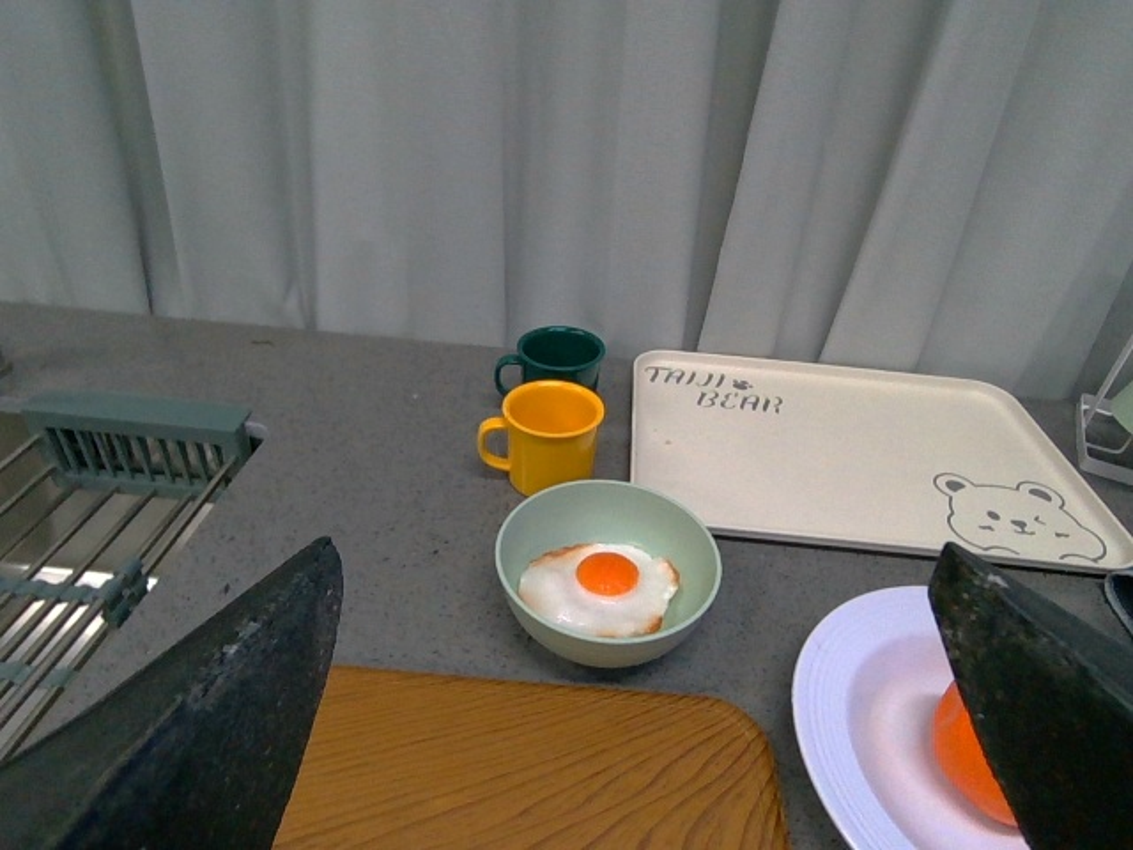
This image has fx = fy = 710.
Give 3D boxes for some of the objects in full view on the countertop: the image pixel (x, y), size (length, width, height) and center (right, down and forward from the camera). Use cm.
- green bowl: [581, 510], [13.3, 13.0, 5.5], [2.4, 10.0, 43.8] cm

